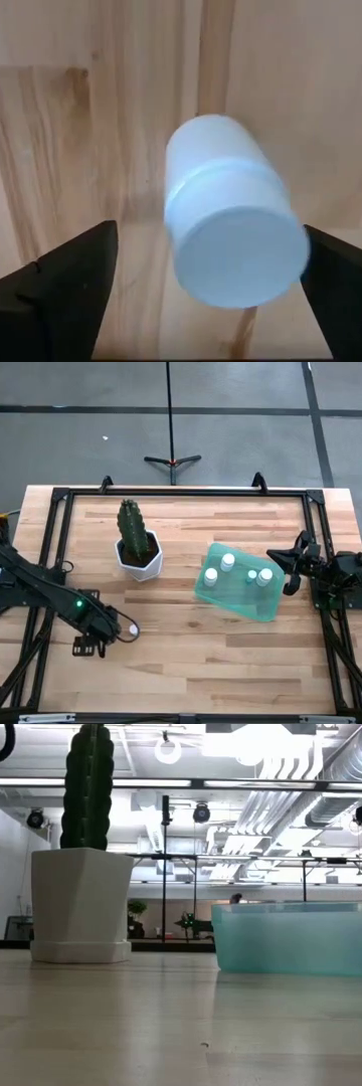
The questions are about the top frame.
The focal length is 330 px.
Question: how much sideways and how much vertical for the gripper to target the bottle located at <233, 236>
A rough figure will do.
Answer: Right: 0 cm, then up: 1 cm.

Question: Please report the distance between the lens and the bottle located at <233, 236>. A rough figure will do.
Answer: 9 cm.

